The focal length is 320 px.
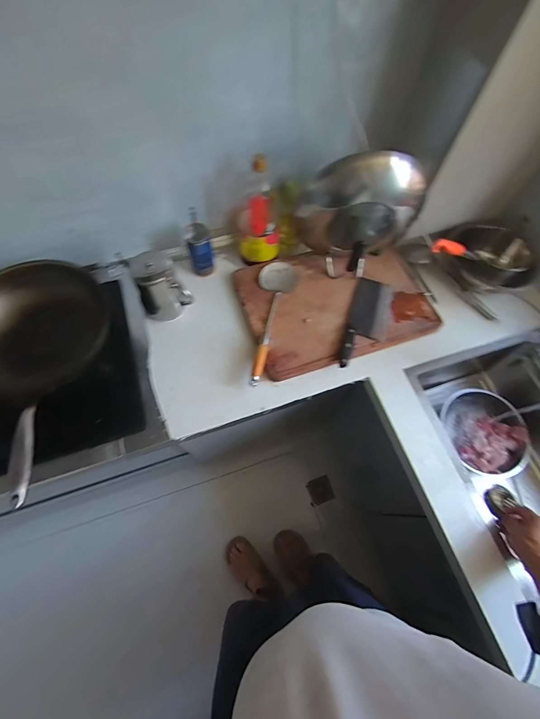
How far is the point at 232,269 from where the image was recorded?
93.3 centimetres

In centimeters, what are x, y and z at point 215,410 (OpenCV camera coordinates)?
(-13.3, 12.5, 79.4)

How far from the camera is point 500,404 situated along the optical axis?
1.008 meters

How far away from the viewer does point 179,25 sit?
578 millimetres

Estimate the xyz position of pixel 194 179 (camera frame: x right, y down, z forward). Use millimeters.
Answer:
(-193, -458, 826)

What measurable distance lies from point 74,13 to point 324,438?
1.263 m

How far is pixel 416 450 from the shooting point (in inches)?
30.73

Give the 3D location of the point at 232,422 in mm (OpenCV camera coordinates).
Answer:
(-92, 153, 792)

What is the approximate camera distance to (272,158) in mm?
832

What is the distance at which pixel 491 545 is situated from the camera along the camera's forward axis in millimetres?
704

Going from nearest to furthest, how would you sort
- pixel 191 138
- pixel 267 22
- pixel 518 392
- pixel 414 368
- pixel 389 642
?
pixel 389 642 → pixel 267 22 → pixel 191 138 → pixel 414 368 → pixel 518 392

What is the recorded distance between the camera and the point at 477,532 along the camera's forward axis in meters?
0.710

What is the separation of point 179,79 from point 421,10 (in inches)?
20.17

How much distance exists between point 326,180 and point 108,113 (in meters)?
0.493

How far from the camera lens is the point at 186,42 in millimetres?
600

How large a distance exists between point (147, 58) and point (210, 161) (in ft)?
0.715

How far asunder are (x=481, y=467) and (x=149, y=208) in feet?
3.852

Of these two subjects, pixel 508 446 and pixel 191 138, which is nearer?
pixel 191 138

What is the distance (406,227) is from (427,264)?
166 millimetres

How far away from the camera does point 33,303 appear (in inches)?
28.25

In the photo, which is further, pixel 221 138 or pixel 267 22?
pixel 221 138

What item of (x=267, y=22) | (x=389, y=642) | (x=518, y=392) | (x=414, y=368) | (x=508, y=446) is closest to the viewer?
(x=389, y=642)

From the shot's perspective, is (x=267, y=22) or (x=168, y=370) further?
(x=168, y=370)
